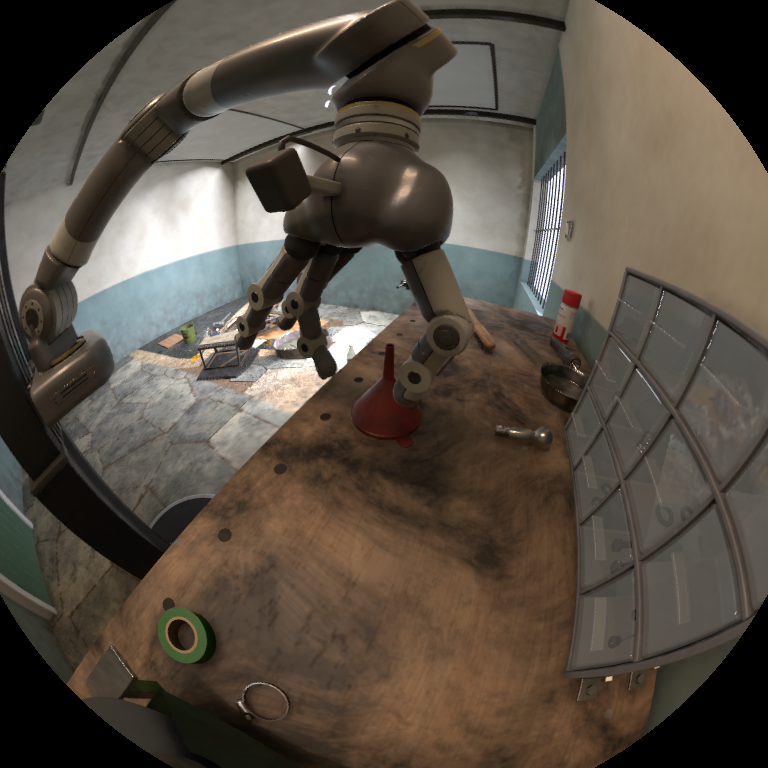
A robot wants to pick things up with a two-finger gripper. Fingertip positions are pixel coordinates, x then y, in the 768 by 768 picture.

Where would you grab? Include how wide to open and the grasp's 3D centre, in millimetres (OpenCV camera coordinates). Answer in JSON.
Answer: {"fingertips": [[190, 601], [190, 672]], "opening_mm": 83, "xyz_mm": [-191, 249, 119]}

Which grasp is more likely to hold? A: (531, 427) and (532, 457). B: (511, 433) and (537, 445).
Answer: A

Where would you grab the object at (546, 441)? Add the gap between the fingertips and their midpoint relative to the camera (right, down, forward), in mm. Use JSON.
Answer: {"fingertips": [[509, 424], [528, 455]], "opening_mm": 71, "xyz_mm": [213, 87, 374]}

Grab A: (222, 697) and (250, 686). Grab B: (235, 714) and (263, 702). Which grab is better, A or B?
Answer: B

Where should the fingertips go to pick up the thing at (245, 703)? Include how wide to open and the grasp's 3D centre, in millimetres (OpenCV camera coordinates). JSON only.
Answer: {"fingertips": [[234, 711], [262, 702]], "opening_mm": 34, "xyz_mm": [-119, 283, 76]}

